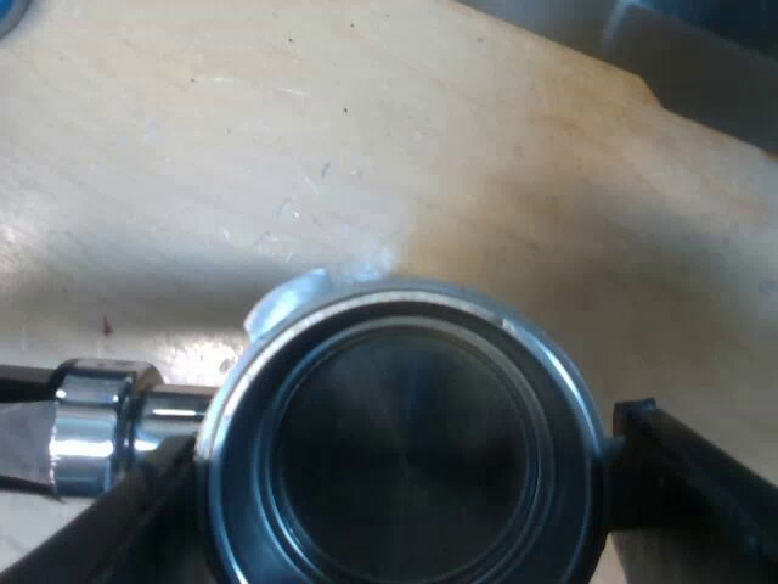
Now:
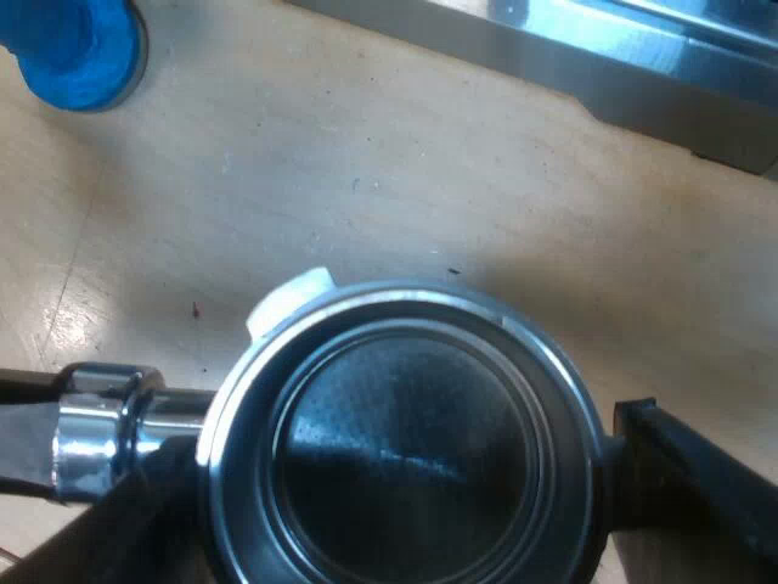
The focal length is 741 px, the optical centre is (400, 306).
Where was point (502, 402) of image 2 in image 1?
moved
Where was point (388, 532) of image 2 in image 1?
moved
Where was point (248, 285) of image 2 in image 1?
[179, 297]
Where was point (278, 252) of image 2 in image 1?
[220, 255]
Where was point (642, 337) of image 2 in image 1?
[688, 388]
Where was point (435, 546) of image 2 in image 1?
moved
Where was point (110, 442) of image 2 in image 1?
moved
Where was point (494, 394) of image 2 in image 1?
moved
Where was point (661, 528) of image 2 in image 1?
on the gripper
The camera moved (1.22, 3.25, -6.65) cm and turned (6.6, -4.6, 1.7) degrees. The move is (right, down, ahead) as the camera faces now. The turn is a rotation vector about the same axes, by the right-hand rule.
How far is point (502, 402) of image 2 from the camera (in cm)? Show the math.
Match in image 1: it moved, so can't triangulate
Depth ≈ 12.0 cm
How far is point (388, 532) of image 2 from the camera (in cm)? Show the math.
Match in image 1: it moved, so can't triangulate
Depth ≈ 11.9 cm
